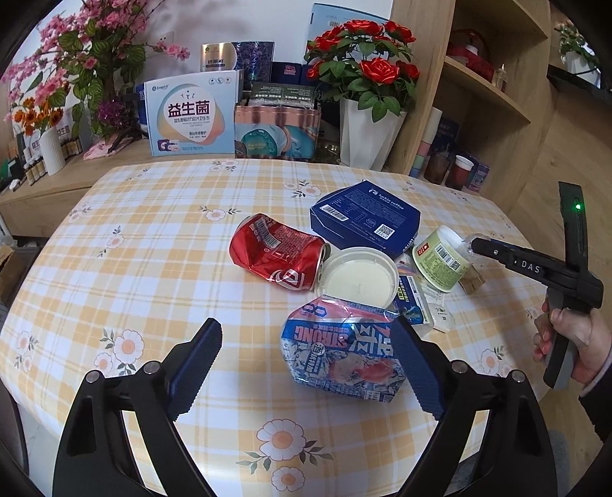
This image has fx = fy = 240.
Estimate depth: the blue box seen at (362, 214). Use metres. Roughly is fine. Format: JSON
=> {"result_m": 0.32}
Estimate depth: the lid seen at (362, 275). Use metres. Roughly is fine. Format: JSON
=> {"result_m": 0.25}
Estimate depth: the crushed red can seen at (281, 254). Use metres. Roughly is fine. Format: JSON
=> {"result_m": 0.24}
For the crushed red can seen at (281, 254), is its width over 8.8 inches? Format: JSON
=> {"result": false}
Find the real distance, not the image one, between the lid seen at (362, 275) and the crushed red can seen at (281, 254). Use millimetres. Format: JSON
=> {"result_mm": 90}
